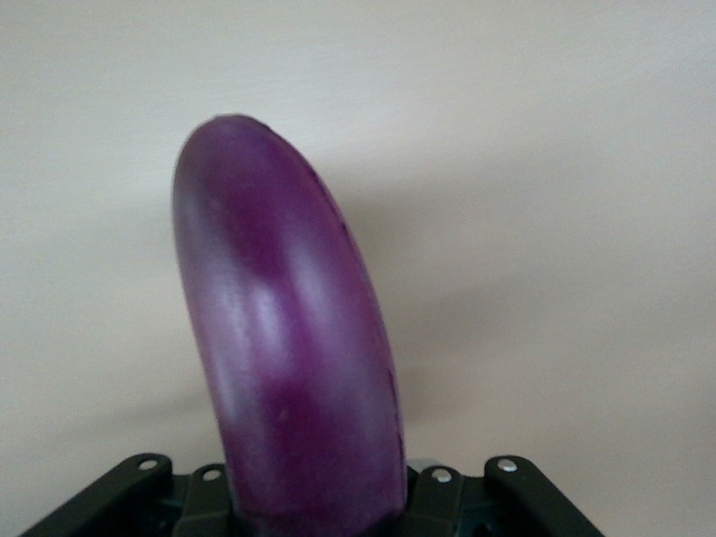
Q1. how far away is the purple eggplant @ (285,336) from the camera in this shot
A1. That's 0.091 meters.

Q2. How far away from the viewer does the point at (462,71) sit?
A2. The depth is 0.187 meters.

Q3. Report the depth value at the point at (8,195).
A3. The point at (8,195) sits about 0.178 meters away.

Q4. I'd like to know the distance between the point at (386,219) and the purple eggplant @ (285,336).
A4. About 0.117 meters, straight-line.

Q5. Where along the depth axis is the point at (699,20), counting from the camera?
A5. Close to 0.193 meters.

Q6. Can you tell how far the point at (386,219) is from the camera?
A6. I'd estimate 0.198 meters.

